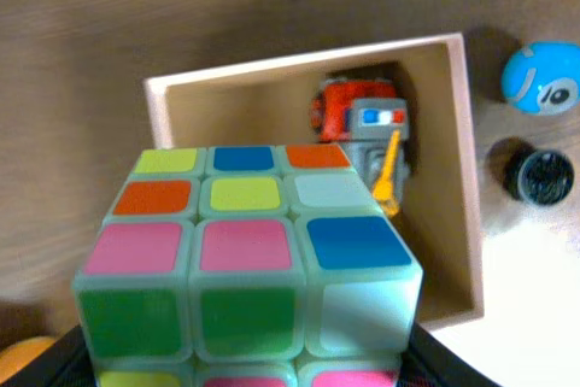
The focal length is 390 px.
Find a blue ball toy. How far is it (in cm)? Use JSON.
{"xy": [550, 69], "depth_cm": 29.4}
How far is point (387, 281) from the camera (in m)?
0.07
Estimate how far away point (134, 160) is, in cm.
32.1
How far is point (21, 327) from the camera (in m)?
0.32
